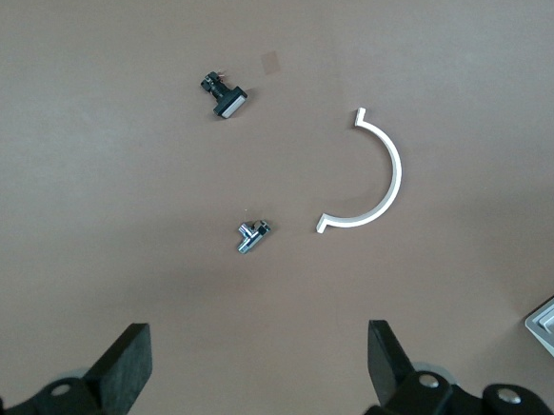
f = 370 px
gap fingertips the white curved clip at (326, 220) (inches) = 15.6
